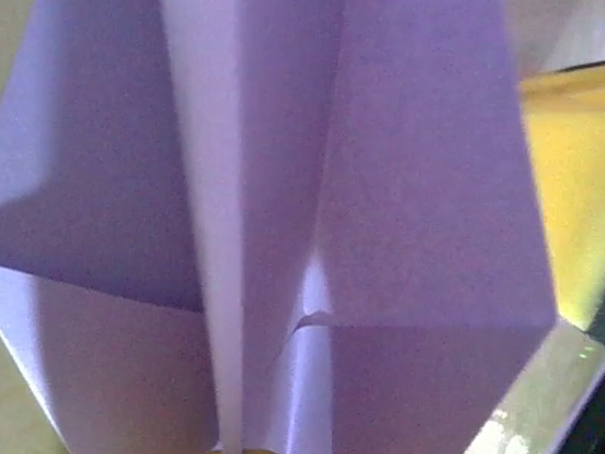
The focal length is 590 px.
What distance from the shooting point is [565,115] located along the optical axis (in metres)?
0.10

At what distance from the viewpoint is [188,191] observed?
0.07m

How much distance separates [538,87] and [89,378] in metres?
0.10

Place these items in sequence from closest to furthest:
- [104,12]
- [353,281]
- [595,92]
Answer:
[104,12], [353,281], [595,92]

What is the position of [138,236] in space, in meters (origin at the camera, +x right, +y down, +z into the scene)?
(-0.019, 0.001, 0.068)

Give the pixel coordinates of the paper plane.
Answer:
(254,184)

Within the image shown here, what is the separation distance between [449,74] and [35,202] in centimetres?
5.0

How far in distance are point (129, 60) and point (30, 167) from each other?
0.62 inches

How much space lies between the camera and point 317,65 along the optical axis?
7.6 cm

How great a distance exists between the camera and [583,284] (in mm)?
97

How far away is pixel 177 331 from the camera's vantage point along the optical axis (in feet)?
0.25

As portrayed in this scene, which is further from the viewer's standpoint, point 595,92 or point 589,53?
point 589,53

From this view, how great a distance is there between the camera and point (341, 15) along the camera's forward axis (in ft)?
0.25

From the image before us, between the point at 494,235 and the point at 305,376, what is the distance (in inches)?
1.33

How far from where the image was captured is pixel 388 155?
76 mm

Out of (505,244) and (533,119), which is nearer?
(505,244)

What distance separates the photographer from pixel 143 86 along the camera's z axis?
0.213 ft

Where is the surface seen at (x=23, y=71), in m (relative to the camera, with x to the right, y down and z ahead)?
(-0.028, -0.015, 0.056)
